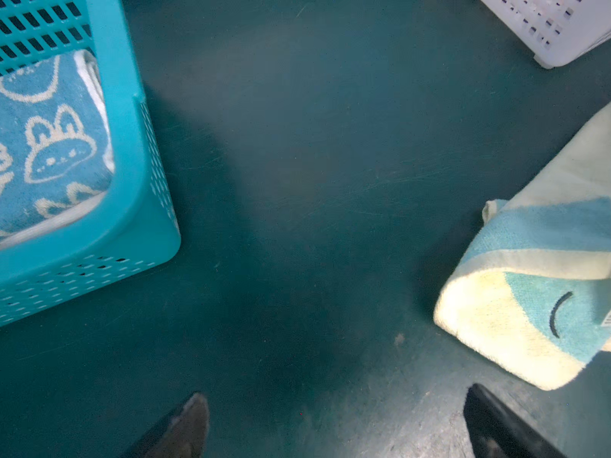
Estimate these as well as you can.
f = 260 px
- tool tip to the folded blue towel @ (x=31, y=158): 24.6 centimeters.
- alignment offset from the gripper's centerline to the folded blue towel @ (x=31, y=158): Left 20.5 centimeters, up 5.8 centimeters.
